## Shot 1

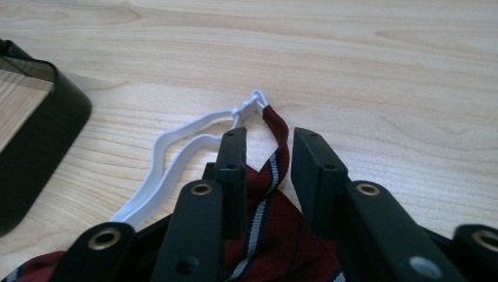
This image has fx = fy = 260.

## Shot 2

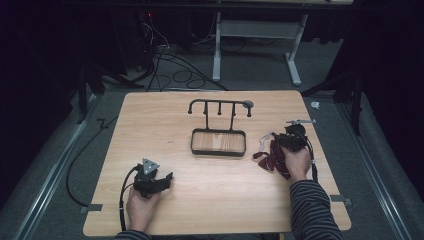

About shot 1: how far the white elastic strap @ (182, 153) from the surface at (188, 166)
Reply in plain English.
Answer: The distance from the white elastic strap @ (182, 153) to the surface at (188, 166) is 0.8 cm.
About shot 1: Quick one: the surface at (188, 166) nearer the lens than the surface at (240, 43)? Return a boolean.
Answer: true
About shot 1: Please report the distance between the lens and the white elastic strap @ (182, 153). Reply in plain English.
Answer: The white elastic strap @ (182, 153) lies at roughly 13.7 cm from the camera.
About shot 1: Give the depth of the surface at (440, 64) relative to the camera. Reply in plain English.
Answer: The camera is separated from the surface at (440, 64) by 14.6 cm.
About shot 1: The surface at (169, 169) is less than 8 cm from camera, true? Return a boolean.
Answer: false
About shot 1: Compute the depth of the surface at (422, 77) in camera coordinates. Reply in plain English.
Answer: Along the camera's viewing axis, the surface at (422, 77) is 14.4 cm out.
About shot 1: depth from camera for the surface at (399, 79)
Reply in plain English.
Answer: The surface at (399, 79) appears at a camera distance of 14.6 cm.
